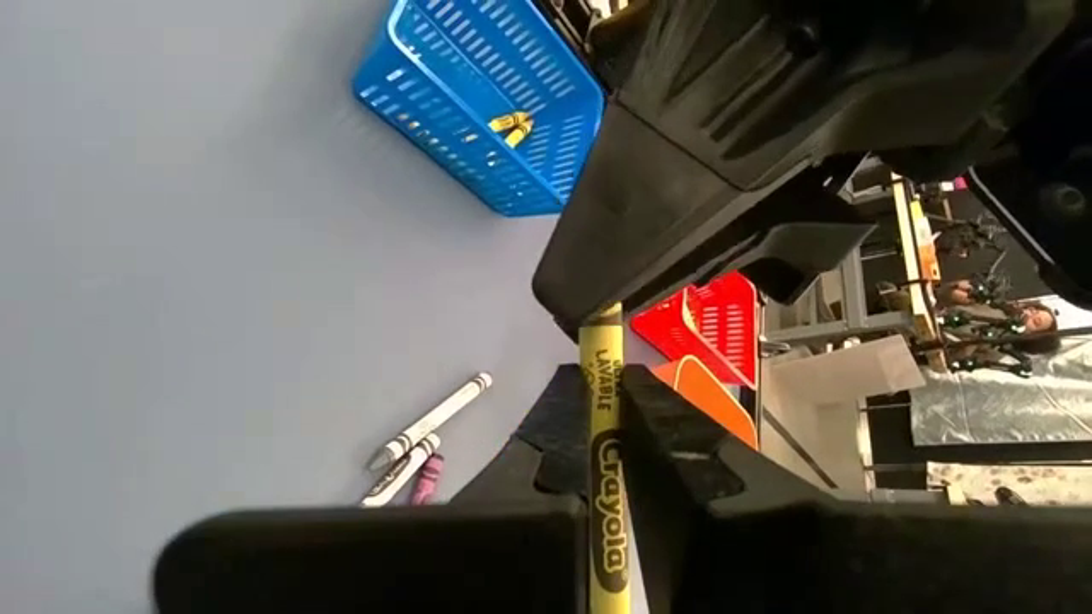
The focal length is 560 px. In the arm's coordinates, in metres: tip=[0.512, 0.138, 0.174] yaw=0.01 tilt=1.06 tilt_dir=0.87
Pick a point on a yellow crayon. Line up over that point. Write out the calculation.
Yellow crayon: pixel (604, 464)
Where the gripper would land: (232, 454)
Error right in the image ≈ -0.006 m (as if seen from straight overhead; perspective puts the point's pixel right of the landing spot)
Error up in the image ≈ -0.013 m
Image right, in the arm's axes = (cos(yaw), sin(yaw)) = (cos(0.01), sin(0.01)) = (1.000, 0.010)
Image up, in the arm's axes = (-sin(yaw), cos(yaw)) = (-0.010, 1.000)
Move = error right × image right + error up × image up = -0.006 × (1.000, 0.010) + (-0.013) × (-0.010, 1.000) = (-0.006, -0.013) m
New position = tip + move = (0.512, 0.138) + (-0.006, -0.013) = (0.506, 0.125) m
Length of the move = √((-0.006)² + (-0.013)²) = 0.014 m
Already lined up (within 0.02 m)? 0.014 < 0.02, so yes
